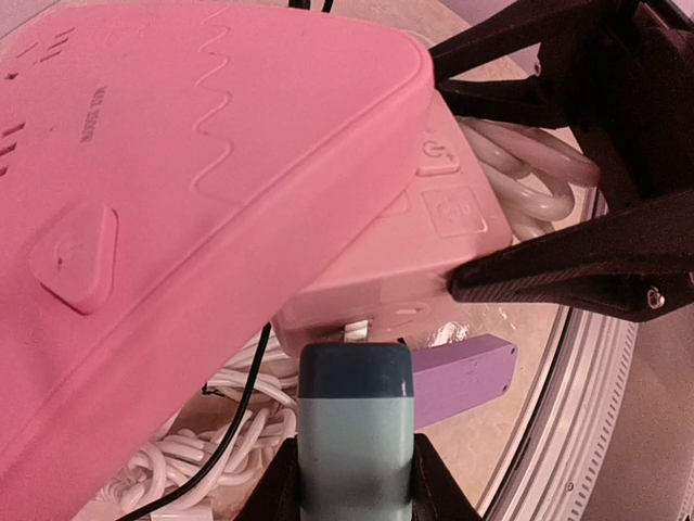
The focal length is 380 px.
Taking 5 inches as the threshold, is the spot at (206, 437) beyond it from the camera? Yes.
Which is at less depth: the spot at (259, 437) or the spot at (504, 225)? The spot at (504, 225).
Next: depth of the spot at (550, 20) minus depth of the spot at (320, 226). About 1.0 inches.
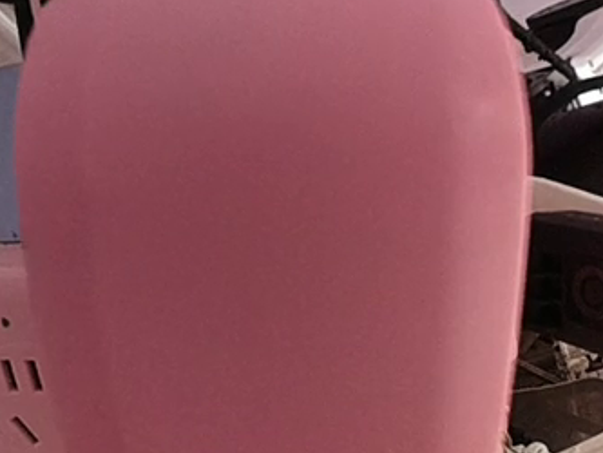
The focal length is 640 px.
Taking 4 inches as the threshold, is the spot at (163, 426) beyond it from the camera? No.
Which is at less depth: the spot at (576, 426) or the spot at (247, 163)? The spot at (247, 163).
